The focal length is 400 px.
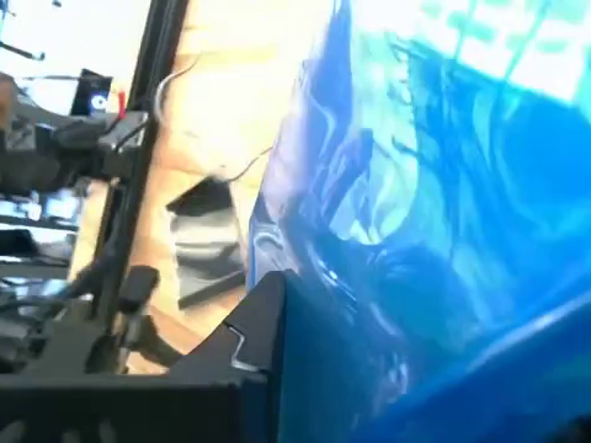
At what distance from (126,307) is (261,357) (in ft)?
1.179

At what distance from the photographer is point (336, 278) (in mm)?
89

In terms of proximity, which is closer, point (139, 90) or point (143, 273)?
point (143, 273)

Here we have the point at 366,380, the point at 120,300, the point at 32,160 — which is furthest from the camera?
the point at 32,160

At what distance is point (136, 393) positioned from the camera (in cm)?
3.3

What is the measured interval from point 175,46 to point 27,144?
0.223 meters

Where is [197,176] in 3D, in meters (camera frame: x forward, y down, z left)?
(0.466, -0.053, 0.116)

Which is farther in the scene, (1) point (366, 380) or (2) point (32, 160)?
(2) point (32, 160)

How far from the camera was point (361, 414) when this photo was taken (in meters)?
0.071

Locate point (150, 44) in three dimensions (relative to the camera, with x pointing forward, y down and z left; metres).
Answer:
(0.528, -0.239, 0.196)

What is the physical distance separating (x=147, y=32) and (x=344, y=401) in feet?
1.880

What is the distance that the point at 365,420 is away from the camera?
0.069 metres

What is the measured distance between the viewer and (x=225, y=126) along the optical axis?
44.8 centimetres

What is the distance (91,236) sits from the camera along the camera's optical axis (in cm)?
54.8

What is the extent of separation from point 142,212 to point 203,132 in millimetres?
145

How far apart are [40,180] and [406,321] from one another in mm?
510

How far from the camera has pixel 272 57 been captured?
417 millimetres

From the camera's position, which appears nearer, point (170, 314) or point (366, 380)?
point (366, 380)

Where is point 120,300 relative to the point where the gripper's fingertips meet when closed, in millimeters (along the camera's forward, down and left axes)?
(262, 57, 171)

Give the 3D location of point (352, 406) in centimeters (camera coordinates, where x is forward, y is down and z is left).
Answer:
(7.4, 3.4, -1.0)

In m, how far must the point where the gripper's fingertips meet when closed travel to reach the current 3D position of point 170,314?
0.397

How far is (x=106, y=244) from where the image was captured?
1.729ft

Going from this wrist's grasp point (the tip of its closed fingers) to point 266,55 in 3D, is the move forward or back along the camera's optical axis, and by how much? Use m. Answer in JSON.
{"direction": "forward", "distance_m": 0.313}

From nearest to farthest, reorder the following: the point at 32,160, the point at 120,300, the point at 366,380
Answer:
the point at 366,380, the point at 120,300, the point at 32,160

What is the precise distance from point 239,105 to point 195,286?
0.680 feet

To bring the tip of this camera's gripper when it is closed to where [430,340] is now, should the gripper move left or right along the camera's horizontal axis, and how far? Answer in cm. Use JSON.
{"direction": "right", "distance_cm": 2.0}

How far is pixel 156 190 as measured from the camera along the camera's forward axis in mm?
511
